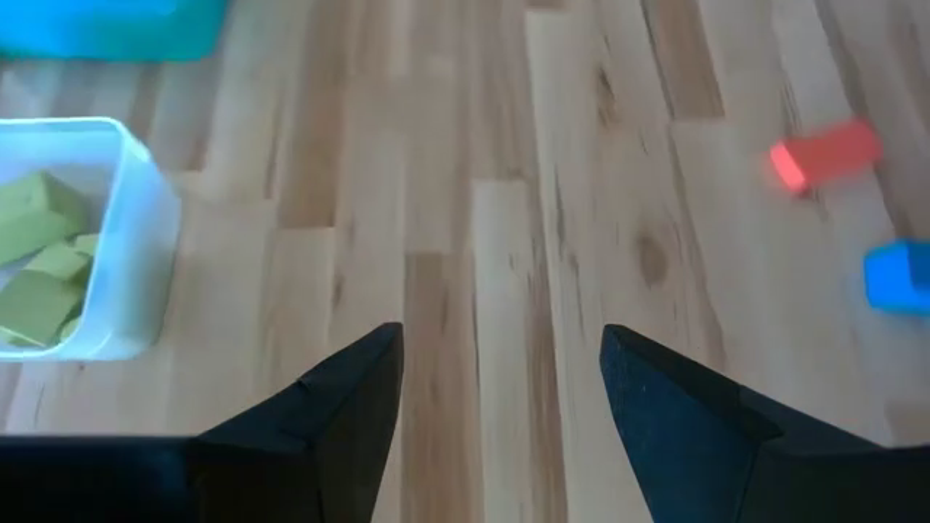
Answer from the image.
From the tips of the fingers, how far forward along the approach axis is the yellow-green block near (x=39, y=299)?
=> 12.7 cm.
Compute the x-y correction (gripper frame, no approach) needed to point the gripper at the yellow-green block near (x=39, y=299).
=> Move the gripper 23.6 cm to the left and 4.5 cm down.
